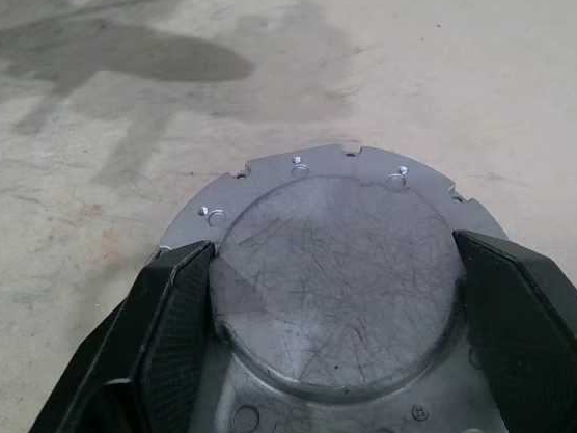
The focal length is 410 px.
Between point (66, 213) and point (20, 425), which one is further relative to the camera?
point (66, 213)

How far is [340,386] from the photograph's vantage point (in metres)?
0.08

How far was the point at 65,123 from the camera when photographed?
164 millimetres

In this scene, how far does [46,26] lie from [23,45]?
0.02 m

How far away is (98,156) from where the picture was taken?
152 millimetres

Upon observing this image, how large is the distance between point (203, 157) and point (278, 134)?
32 mm

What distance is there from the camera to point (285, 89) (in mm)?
180

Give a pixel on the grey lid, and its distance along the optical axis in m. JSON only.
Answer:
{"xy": [337, 282], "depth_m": 0.096}

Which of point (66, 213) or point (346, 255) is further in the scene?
point (66, 213)

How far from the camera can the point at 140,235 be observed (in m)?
0.13

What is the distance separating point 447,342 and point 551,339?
28 millimetres

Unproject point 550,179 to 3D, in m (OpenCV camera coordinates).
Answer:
(0.097, -0.014, 0.149)

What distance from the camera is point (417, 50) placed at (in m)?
0.20

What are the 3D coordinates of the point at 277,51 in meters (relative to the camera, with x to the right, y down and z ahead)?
(-0.005, -0.079, 0.197)

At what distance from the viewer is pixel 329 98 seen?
0.577 ft

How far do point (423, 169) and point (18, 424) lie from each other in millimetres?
124

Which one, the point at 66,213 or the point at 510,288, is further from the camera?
the point at 66,213

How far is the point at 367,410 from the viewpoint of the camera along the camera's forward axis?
0.08 meters
